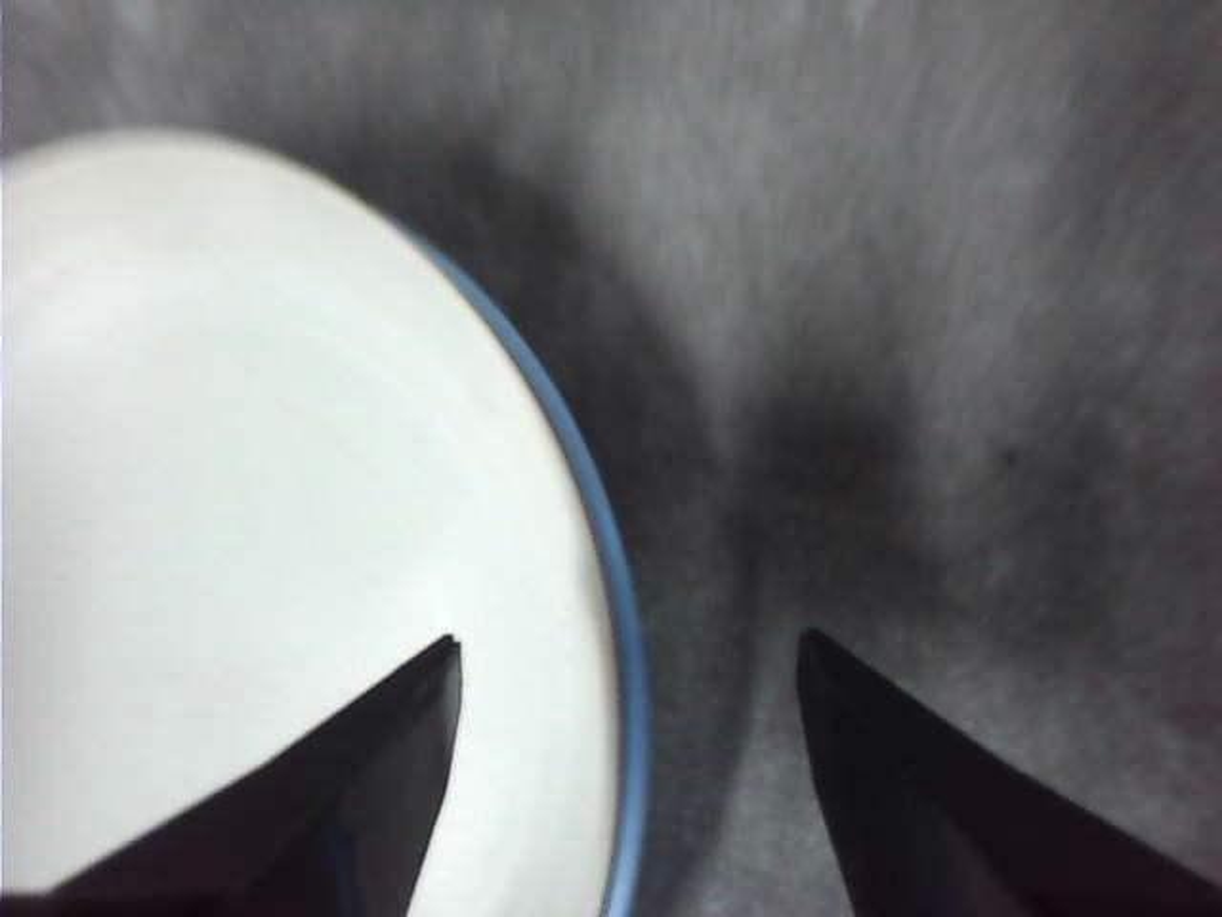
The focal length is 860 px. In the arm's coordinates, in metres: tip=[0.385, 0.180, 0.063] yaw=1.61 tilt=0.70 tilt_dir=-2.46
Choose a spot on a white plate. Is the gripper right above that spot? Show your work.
White plate: pixel (287, 467)
Spot straight below the gripper: (713, 652)
Offset right in the image ~ -0.088 m
Offset up in the image ~ 0.036 m
Image right, in the arm's axes = (cos(yaw), sin(yaw)) = (cos(1.61), sin(1.61)) = (-0.039, 0.999)
Image up, in the arm's axes = (-sin(yaw), cos(yaw)) = (-0.999, -0.039)
Move = offset right * image right + offset up * image up = -0.088 * (-0.039, 0.999) + 0.036 * (-0.999, -0.039) = (-0.033, -0.089) m
New position = tip + move = (0.385, 0.180) + (-0.033, -0.089) = (0.352, 0.091) m
Length of the move = sqrt((-0.033)**2 + (-0.089)**2) = 0.095 m
Lined up (within 0.02 m)? 0.095 >= 0.02, so no
